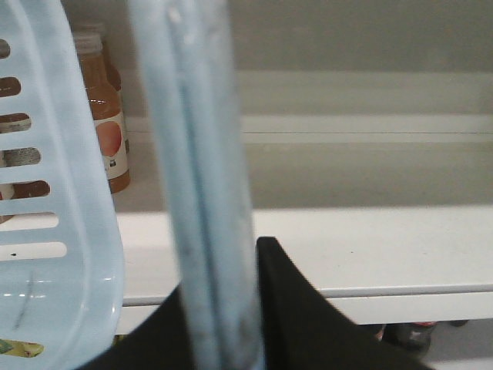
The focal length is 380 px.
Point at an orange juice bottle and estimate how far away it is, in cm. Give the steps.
Position in the image: (105, 105)
Edges: (87, 31), (125, 187)
Size in the image = √((125 − 87)² + (187 − 31)²) = 161 px
Actual size ≈ 20.2 cm
Depth = focal length × actual size ÷ size in the image = 380 × 20.2 ÷ 161 = 47.7 cm
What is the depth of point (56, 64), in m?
0.16
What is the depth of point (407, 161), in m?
0.61
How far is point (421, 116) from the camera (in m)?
0.66
